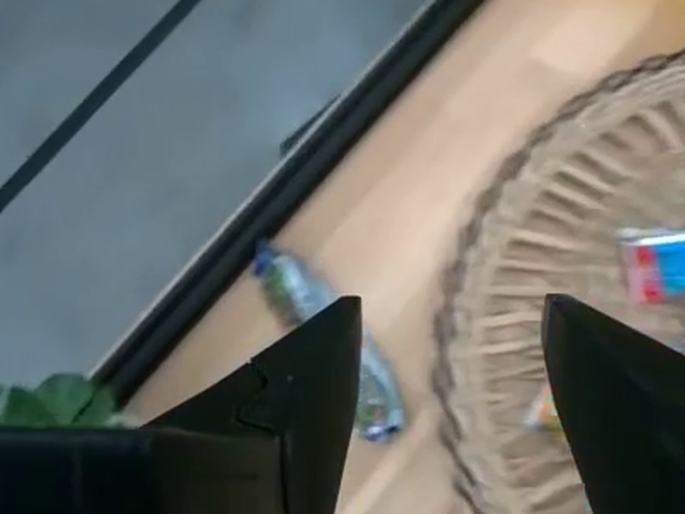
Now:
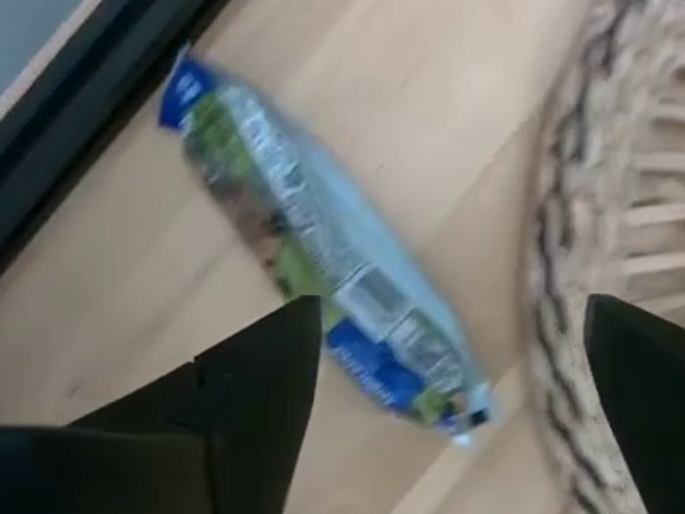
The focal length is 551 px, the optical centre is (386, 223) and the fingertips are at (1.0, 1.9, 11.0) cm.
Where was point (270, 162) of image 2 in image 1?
[296, 290]
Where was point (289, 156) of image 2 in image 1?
[308, 288]
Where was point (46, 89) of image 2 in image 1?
[202, 261]
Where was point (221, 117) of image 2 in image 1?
[276, 271]
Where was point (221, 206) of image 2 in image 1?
[273, 313]
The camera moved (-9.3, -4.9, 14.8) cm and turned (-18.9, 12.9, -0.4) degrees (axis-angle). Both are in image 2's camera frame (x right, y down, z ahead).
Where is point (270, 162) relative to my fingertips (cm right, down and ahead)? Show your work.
Match in image 1: (296, 290)
Lens distortion: small
Without the rotation = (296, 290) rotated by (18.9, -12.9, 0.4) degrees = (158, 103)
Disparity in x = 158 - 270 = -112 px
Pixels from centre = 158 - 386 = -228 px
Depth = (focal length * move right - pixels from centre * move ahead) / disparity = (551 * (-9.3) - (-228) * 14.8) / (-112) = (-5124.3 - (-3374.4)) / (-112) = -1749.9 / (-112) = 15.6 cm
Right of the camera = (x - centre x) * depth / focal length = (270 - 386) * 15.6 / 551 = -3.3 cm
Down from the camera = (y - centre y) * depth / focal length = (162 - 223) * 15.6 / 551 = -1.7 cm
Offset = (right, down, depth) - fingertips = (-3.3, -1.7, 15.6) - (1.0, 1.9, 11.0) = (-4.3, -3.6, 4.6) cm
Between the fingers? no
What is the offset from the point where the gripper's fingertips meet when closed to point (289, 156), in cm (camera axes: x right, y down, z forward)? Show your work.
Match in image 1: (308, 288)
Lens distortion: small
Without the rotation = (308, 288) rotated by (18.9, -12.9, 0.4) degrees = (172, 101)
Disparity in x = 172 - 289 = -117 px
Pixels from centre = 172 - 386 = -214 px
Depth = (focal length * move right - pixels from centre * move ahead) / disparity = (551 * (-9.3) - (-214) * 14.8) / (-117) = (-5124.3 - (-3167.2)) / (-117) = -1957.1 / (-117) = 16.7 cm
Right of the camera = (x - centre x) * depth / focal length = (289 - 386) * 16.7 / 551 = -2.9 cm
Down from the camera = (y - centre y) * depth / focal length = (156 - 223) * 16.7 / 551 = -2.0 cm
Offset = (right, down, depth) - fingertips = (-2.9, -2.0, 16.7) - (1.0, 1.9, 11.0) = (-3.9, -3.9, 5.7) cm
Between the fingers? no
